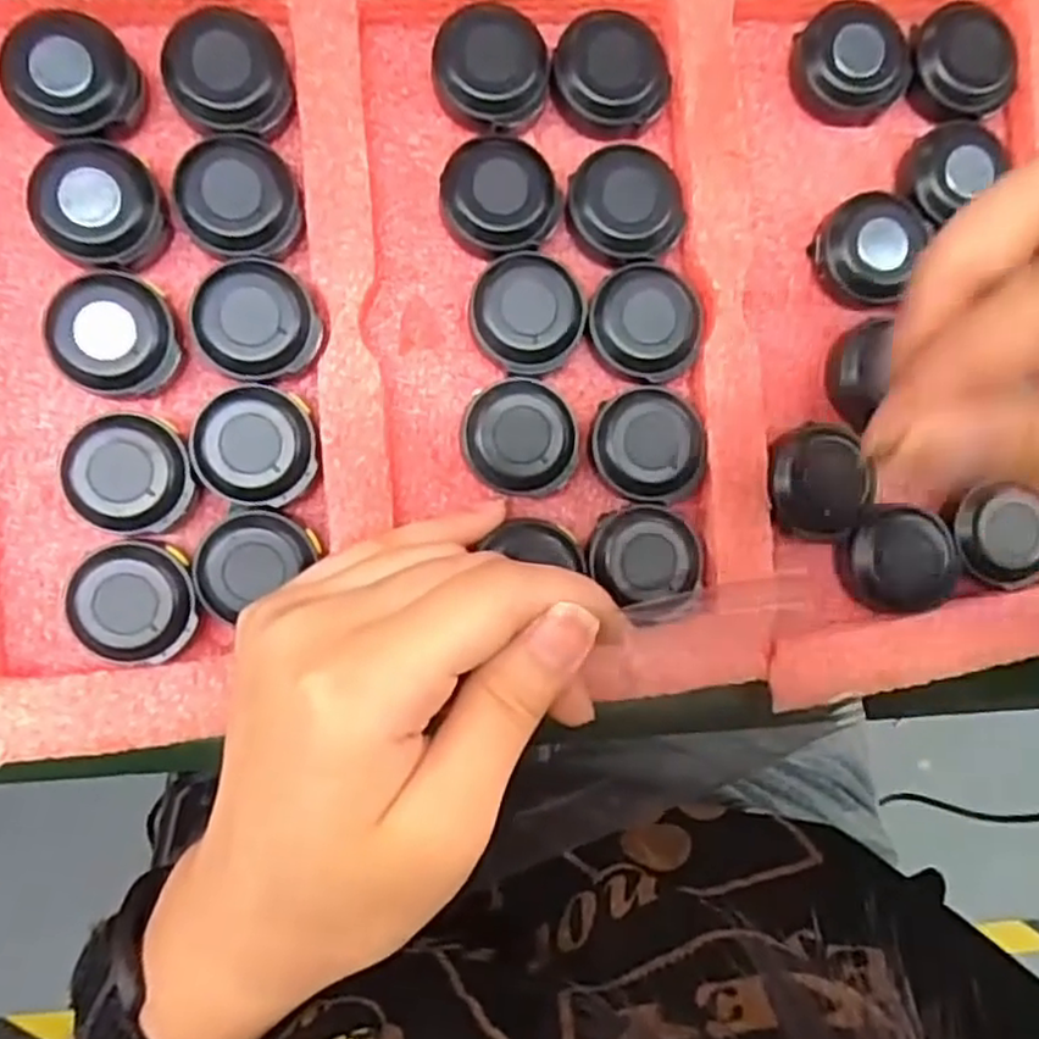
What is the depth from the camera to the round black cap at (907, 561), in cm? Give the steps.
Edge pixels: (836, 562), (962, 562)
Actual size parallel to the image plane ≈ 3.3 cm
Size in pixels = 962 - 836 = 126 px
Focal length ≈ 850 px
Distance from the camera = focal length · actual size / size in pixels = 850 · 3.3 / 126 = 22.3 cm
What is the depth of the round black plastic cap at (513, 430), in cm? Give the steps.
Edge pixels: (519, 378), (519, 495)
Actual size parallel to the image plane ≈ 3.0 cm
Size in pixels = 495 - 378 = 117 px
Distance from the camera = focal length · actual size / size in pixels = 850 · 3.0 / 117 = 21.8 cm
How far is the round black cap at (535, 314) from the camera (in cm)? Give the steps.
Edge pixels: (528, 252), (528, 375)
Actual size parallel to the image plane ≈ 3.1 cm
Size in pixels = 375 - 252 = 123 px
Distance from the camera = focal length · actual size / size in pixels = 850 · 3.1 / 123 = 21.4 cm
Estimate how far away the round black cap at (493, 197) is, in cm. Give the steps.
Edge pixels: (492, 137), (492, 258)
Actual size parallel to the image plane ≈ 3.1 cm
Size in pixels = 258 - 137 = 121 px
Distance from the camera = focal length · actual size / size in pixels = 850 · 3.1 / 121 = 21.8 cm
